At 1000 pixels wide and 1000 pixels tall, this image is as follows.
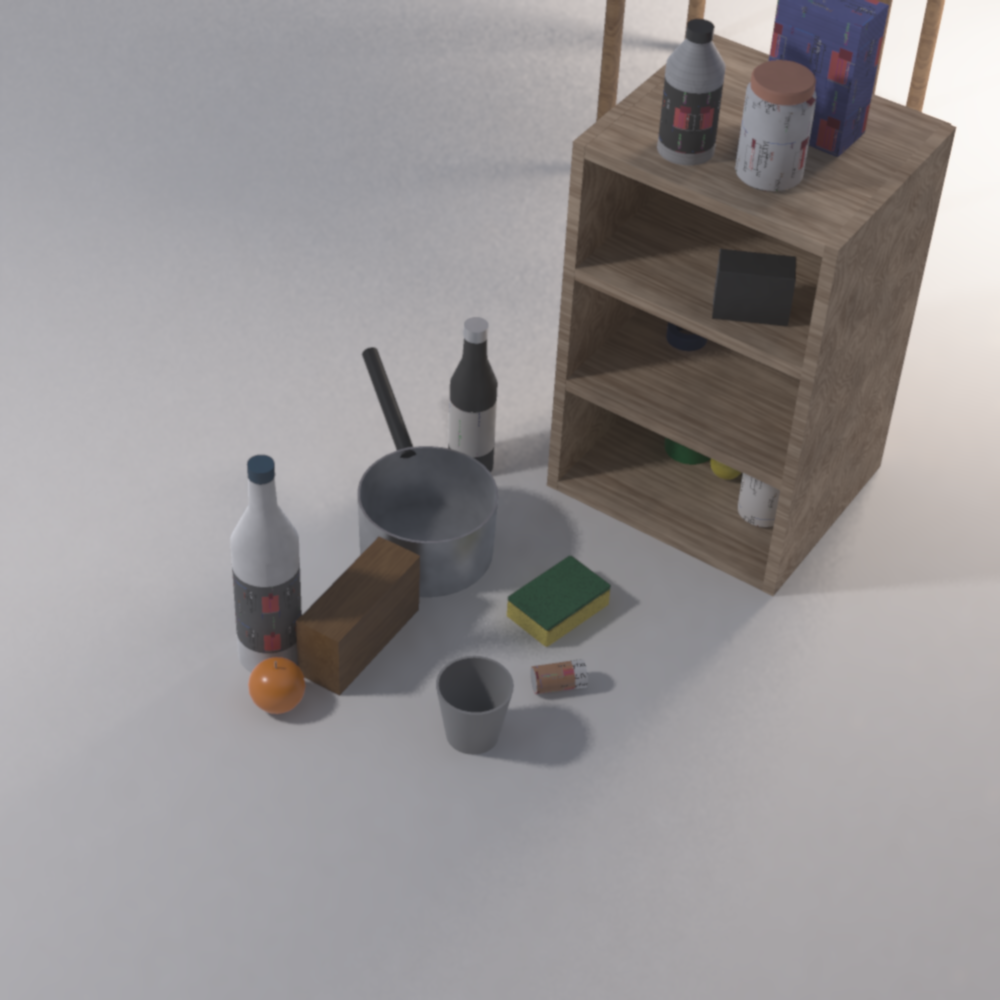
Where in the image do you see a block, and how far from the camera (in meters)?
[358, 615], 2.387 meters

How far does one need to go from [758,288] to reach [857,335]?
13.8 cm

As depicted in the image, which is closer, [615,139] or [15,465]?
[615,139]

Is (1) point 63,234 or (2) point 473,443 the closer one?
(2) point 473,443

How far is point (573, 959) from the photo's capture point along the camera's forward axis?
2.17m

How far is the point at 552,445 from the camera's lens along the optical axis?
8.657ft

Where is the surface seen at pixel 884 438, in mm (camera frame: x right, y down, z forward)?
(493, -79, 2697)

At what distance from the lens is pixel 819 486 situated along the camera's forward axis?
253.0 centimetres

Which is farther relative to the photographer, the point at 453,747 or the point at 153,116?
the point at 153,116

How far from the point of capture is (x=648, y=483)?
8.784ft

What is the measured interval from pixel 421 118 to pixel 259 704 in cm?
124.0

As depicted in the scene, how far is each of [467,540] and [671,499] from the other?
30.9 centimetres

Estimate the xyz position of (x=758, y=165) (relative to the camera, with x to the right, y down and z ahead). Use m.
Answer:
(0.276, -0.358, 2.249)

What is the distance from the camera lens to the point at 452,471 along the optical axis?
8.567ft

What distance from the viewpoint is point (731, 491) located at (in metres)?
2.67

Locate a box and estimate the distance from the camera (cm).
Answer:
(833, 61), 225.8 cm

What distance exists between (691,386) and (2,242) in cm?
107.4

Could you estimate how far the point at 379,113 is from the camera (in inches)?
129.52

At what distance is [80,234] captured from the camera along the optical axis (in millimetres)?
3033
